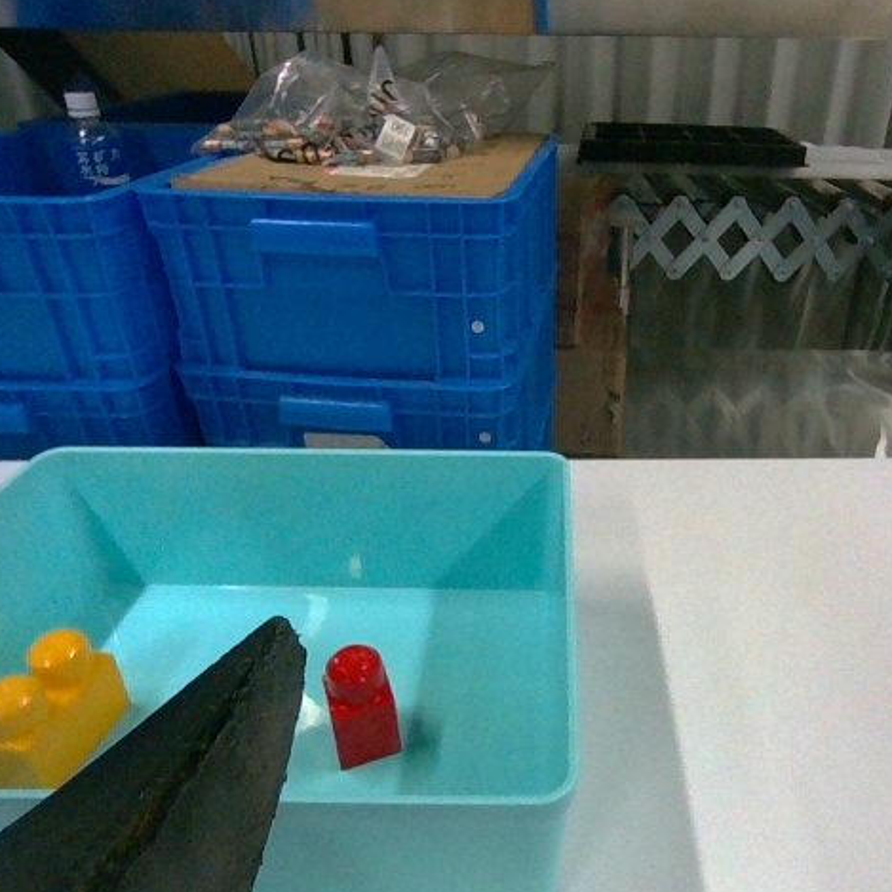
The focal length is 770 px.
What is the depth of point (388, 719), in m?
0.371
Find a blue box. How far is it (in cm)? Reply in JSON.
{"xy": [46, 284], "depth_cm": 62.1}
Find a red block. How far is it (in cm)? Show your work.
Pixel: (354, 683)
Opposite edges: (330, 711), (392, 698)
Size in pixels = sqrt((392 - 330)**2 + (711 - 698)**2) = 63 px
Real size ~ 2.9 cm
Distance = focal length * real size / size in pixels = 770 * 2.9 / 63 = 35.4 cm
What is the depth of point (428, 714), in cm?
40.9
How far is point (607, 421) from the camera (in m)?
1.137
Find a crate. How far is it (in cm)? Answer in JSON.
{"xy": [430, 560], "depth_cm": 48.4}
